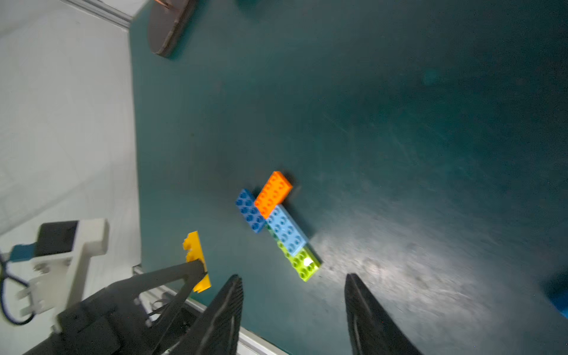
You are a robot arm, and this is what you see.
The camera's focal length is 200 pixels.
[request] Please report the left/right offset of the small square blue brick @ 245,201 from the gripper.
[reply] Probably 6.6 cm to the left.
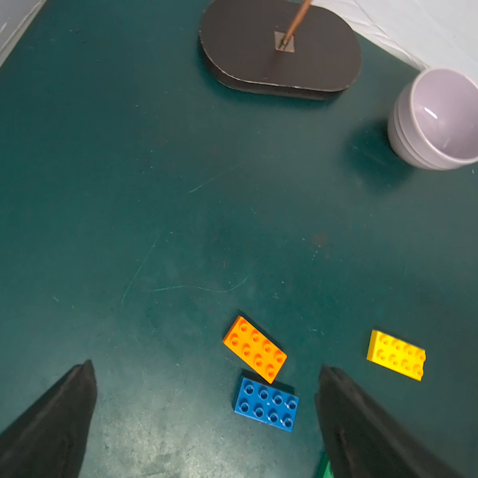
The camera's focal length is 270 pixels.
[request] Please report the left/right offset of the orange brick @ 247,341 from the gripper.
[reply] Probably 4.1 cm to the right.
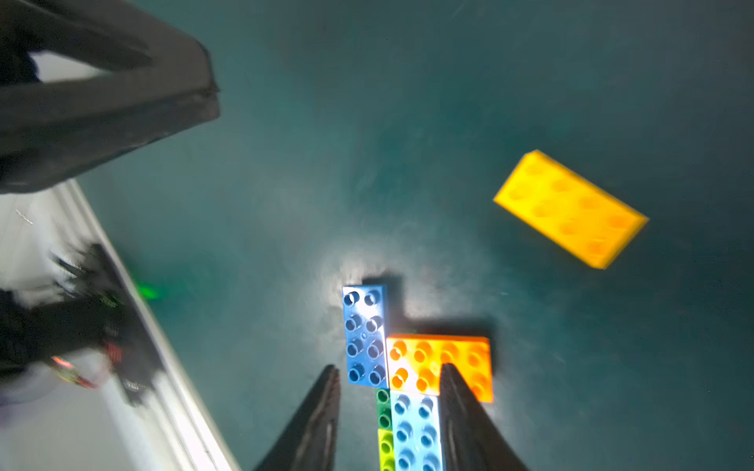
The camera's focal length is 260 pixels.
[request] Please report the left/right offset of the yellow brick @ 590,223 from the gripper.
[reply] Probably 11.8 cm to the right.
